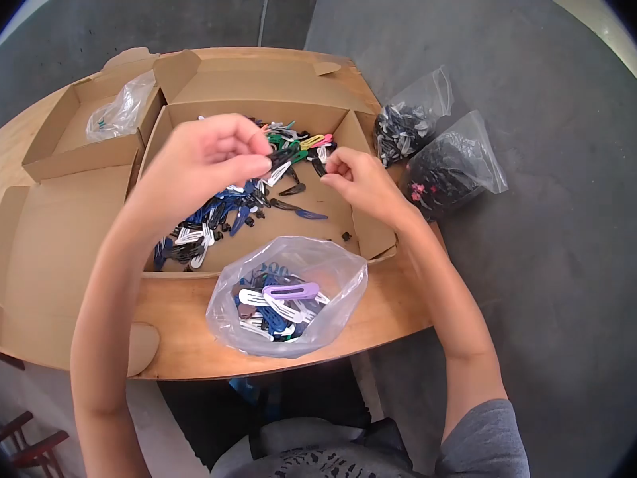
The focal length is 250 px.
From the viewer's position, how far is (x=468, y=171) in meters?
0.294

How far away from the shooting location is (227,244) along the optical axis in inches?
12.43

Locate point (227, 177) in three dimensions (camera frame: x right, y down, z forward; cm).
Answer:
(-6.4, -4.3, 16.0)

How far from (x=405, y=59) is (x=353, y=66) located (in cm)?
25.2

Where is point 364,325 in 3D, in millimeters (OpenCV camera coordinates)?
(64, 120, 325)

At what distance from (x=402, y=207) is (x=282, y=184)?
0.654 ft

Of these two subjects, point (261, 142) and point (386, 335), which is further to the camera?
point (386, 335)

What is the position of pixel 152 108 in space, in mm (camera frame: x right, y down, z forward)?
(-262, -207, 282)

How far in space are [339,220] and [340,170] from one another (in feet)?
0.270

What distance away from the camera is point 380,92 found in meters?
0.569

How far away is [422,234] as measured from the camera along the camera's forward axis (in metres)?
0.250

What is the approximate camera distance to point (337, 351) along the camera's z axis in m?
0.299

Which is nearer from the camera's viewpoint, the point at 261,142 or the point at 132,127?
the point at 261,142

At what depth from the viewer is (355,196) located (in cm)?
27.0

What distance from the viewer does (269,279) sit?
0.253m

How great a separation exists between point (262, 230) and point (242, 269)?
168mm

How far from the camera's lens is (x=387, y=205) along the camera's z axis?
0.833ft

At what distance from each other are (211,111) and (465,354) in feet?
1.708

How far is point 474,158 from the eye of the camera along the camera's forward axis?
288 mm

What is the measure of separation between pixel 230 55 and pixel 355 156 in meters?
0.551
